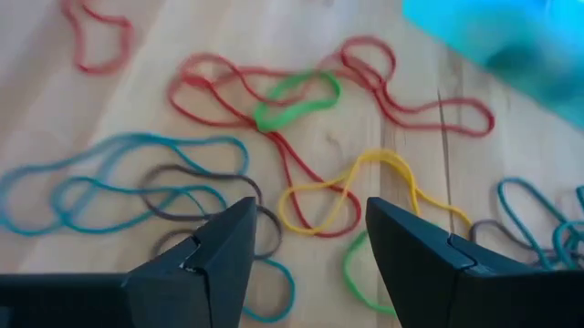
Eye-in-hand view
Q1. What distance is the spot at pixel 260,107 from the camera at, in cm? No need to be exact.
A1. About 20 centimetres

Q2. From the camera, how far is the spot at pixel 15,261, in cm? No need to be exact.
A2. About 14 centimetres

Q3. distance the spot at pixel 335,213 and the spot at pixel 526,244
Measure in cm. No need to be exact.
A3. About 11 centimetres

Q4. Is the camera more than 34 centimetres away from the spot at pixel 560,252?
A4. No

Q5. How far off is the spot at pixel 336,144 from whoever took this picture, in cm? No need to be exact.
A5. About 19 centimetres

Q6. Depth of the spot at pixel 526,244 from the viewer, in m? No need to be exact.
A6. About 0.17 metres

